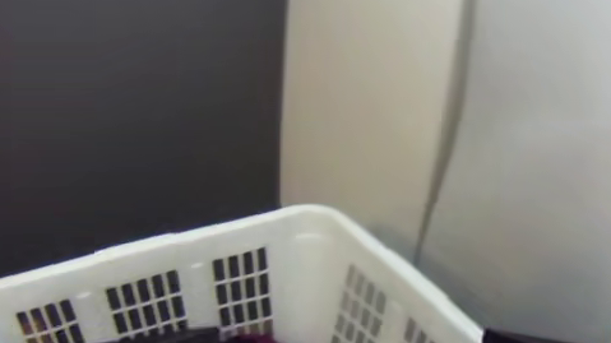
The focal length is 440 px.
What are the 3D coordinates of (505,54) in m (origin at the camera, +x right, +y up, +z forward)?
(0.279, 0.175, 0.566)

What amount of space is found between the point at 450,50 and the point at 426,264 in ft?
1.246

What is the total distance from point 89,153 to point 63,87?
172mm

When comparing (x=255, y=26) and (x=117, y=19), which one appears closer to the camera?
(x=117, y=19)

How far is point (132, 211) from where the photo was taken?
105.5 centimetres

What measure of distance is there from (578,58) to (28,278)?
720 millimetres

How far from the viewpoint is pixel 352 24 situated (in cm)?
86.4

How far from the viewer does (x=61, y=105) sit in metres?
0.867

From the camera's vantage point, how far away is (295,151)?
1.145m

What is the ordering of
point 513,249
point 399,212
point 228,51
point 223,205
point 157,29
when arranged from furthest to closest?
point 223,205
point 228,51
point 157,29
point 399,212
point 513,249

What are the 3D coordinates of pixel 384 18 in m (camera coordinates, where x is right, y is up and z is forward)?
(0.141, 0.289, 0.780)

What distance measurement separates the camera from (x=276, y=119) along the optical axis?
1195 millimetres

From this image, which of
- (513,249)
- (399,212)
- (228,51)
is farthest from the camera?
(228,51)

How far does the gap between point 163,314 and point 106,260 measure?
0.373ft

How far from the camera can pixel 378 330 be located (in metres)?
0.521

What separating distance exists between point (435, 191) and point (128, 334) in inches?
21.01

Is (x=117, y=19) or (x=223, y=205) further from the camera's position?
(x=223, y=205)

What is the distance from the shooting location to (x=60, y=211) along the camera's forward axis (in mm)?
941

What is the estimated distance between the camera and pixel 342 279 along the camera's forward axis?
1.895 ft

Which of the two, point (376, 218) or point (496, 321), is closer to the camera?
point (496, 321)

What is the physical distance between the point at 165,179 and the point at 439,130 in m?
0.693

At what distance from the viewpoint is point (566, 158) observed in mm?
501

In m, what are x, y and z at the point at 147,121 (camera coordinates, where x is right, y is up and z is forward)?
(-0.376, 0.125, 0.999)
